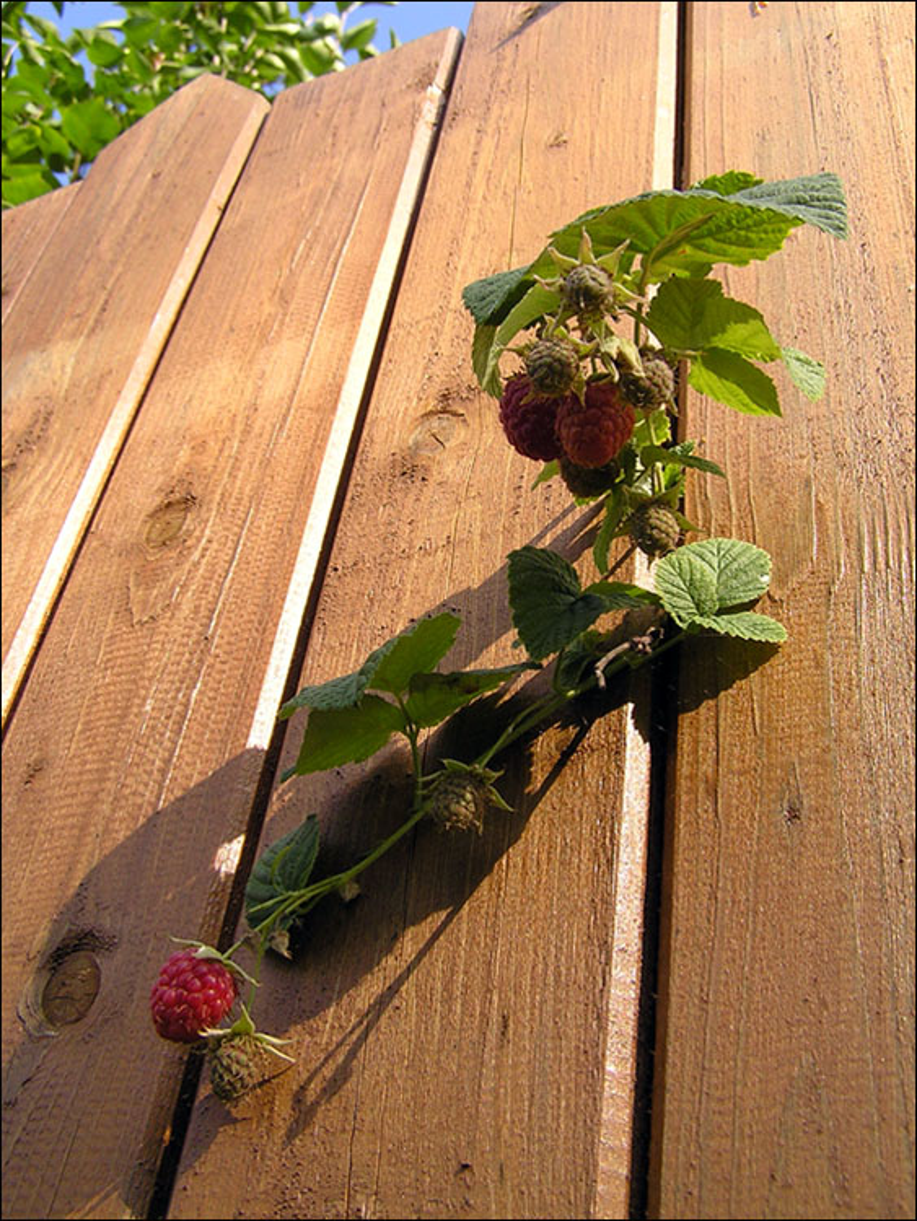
> In this picture, how far from the camera is the raspberry plant at x=609, y=458?
1. 0.48 meters
2. 0.33 meters
2
> In this picture, how far from the camera is the red raspberry at x=191, y=995?
1. 1.28 meters
2. 0.67 meters
3. 0.35 meters
4. 2.45 meters
3
> In this picture, how far from the camera is the unripe green raspberry at x=463, y=796?
1. 0.61 meters
2. 1.05 meters
3. 0.35 meters
4. 0.20 meters
3
> In this picture, how far from the camera is the spot at x=743, y=326?
1. 0.36 meters
2. 0.19 meters
3. 0.10 meters
1
> In this picture, how far from the camera is the spot at x=849, y=917?
1. 0.32 meters
2. 0.22 meters
1
> In this picture, how far from the camera is the spot at x=196, y=790?
1. 0.26 meters
2. 0.42 meters
2
